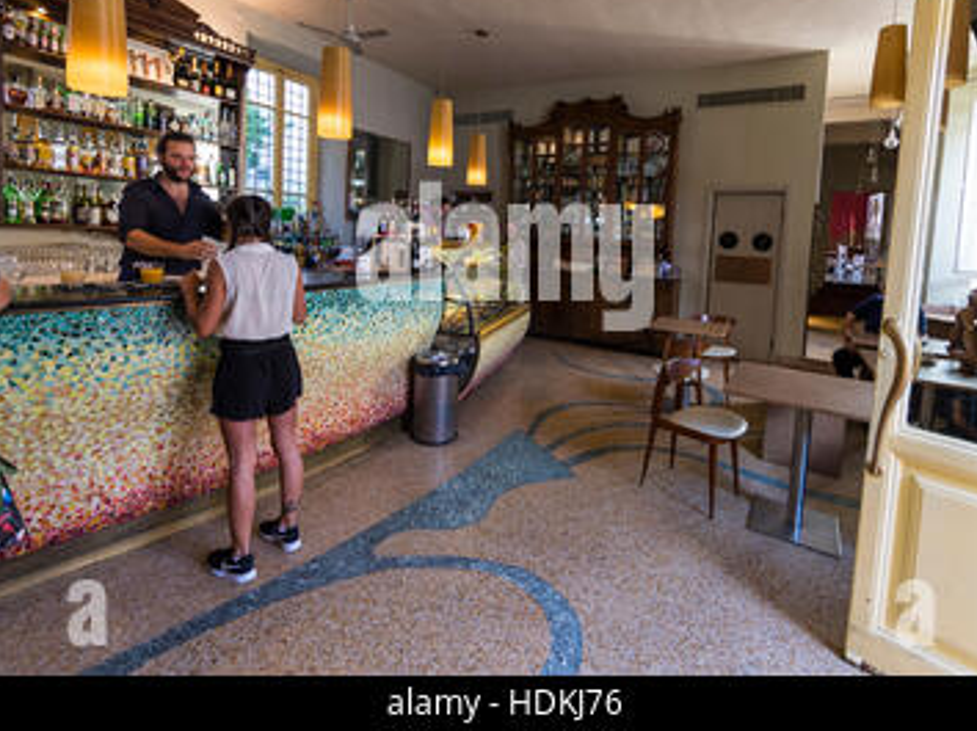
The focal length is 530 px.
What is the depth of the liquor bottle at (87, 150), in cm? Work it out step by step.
Edges: (87, 131), (87, 174)
Real span ~ 33.2 cm
Apparent span = 174 - 131 = 43 px
Distance from the camera = focal length * real span / apparent span = 530 * 33.2 / 43 = 409.2 cm
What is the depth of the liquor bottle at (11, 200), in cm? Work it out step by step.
Edges: (11, 175), (13, 225)
Real span ~ 35.6 cm
Apparent span = sqrt((13 - 11)**2 + (225 - 175)**2) = 50 px
Distance from the camera = focal length * real span / apparent span = 530 * 35.6 / 50 = 377.4 cm
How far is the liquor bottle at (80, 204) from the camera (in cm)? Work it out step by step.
Edges: (81, 183), (80, 227)
Real span ~ 34.5 cm
Apparent span = sqrt((81 - 80)**2 + (227 - 183)**2) = 44 px
Distance from the camera = focal length * real span / apparent span = 530 * 34.5 / 44 = 415.6 cm
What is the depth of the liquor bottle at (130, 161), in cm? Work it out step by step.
Edges: (131, 143), (129, 180)
Real span ~ 29.5 cm
Apparent span = sqrt((131 - 129)**2 + (180 - 143)**2) = 37 px
Distance from the camera = focal length * real span / apparent span = 530 * 29.5 / 37 = 422.6 cm
